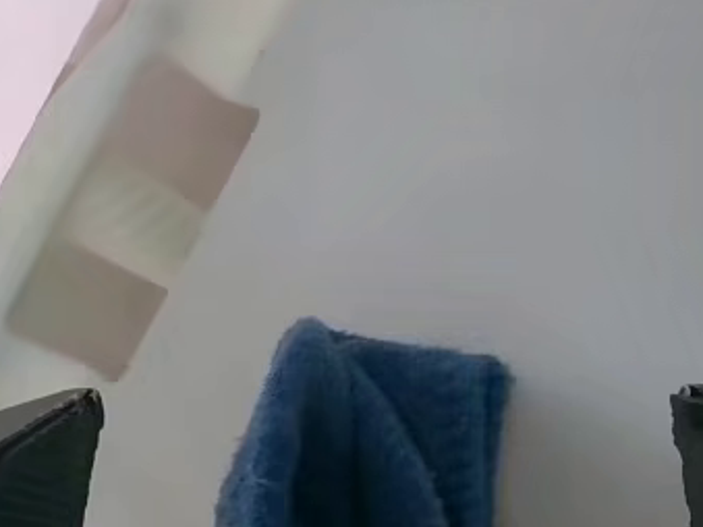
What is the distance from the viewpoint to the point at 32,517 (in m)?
0.076

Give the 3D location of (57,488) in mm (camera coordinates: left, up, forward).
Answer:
(31, -24, 84)

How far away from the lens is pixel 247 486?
5.35 inches

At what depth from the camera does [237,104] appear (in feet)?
0.985

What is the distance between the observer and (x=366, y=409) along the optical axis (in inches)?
6.01

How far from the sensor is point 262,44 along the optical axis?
302 mm

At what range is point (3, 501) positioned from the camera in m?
0.070

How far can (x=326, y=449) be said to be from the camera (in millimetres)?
147

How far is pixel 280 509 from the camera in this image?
13.5cm

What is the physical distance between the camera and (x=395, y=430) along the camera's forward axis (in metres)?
0.151
